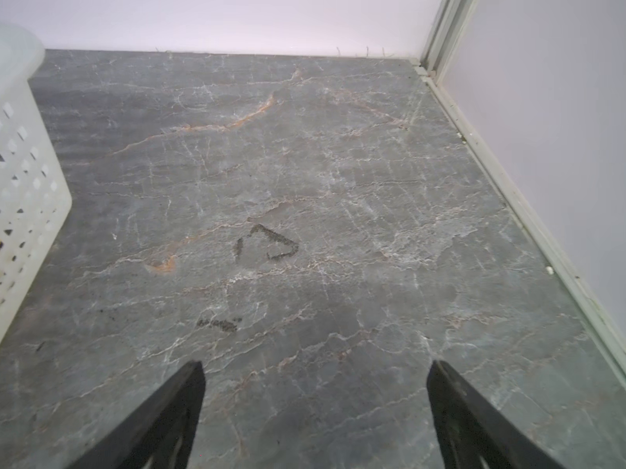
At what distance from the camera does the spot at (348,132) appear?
28.9 cm

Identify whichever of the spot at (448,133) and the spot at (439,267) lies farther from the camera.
the spot at (448,133)

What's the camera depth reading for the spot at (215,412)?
15.3 cm

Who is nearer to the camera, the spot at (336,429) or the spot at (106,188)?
the spot at (336,429)

